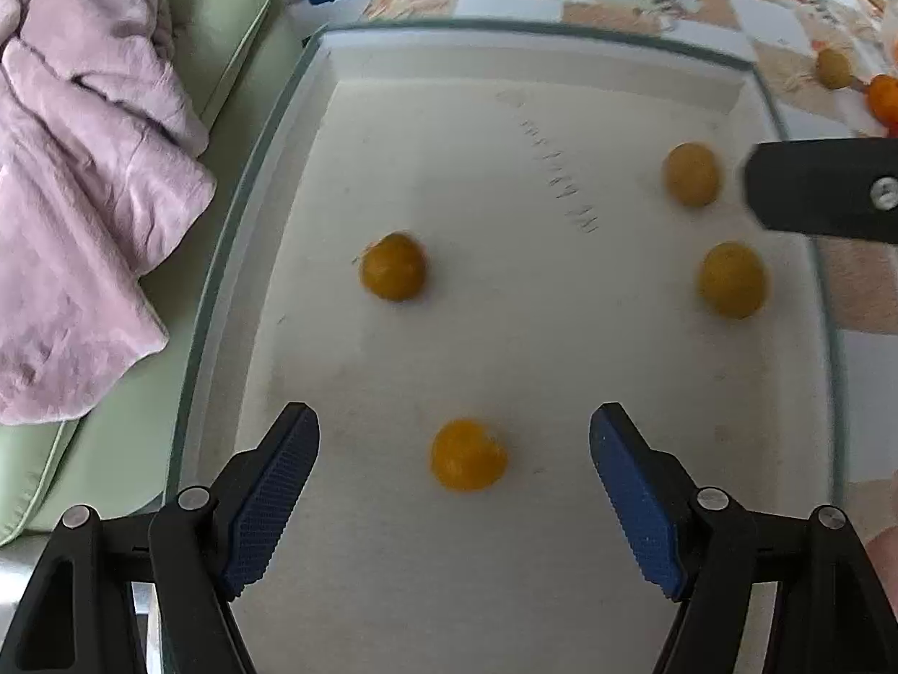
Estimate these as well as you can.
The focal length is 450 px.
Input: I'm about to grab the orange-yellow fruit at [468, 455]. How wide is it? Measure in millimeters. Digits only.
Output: 21
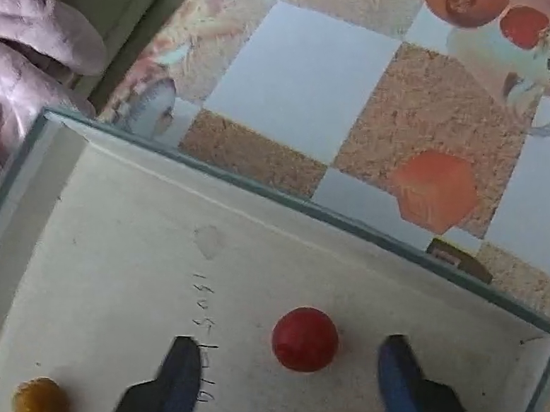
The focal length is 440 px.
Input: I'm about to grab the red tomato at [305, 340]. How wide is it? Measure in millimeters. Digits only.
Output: 20
